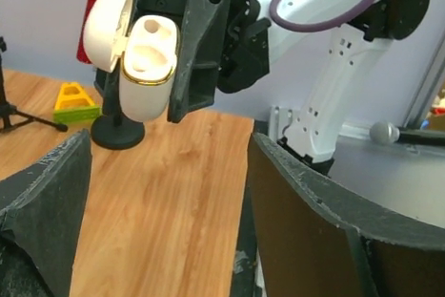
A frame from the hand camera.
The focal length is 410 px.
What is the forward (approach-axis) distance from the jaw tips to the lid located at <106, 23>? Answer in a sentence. In the gripper's forward direction, the gap from the tips to the lid located at <106, 23> measures 0.043 m.
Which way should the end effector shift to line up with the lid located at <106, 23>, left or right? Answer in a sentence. The lid located at <106, 23> is positioned to the gripper's left.
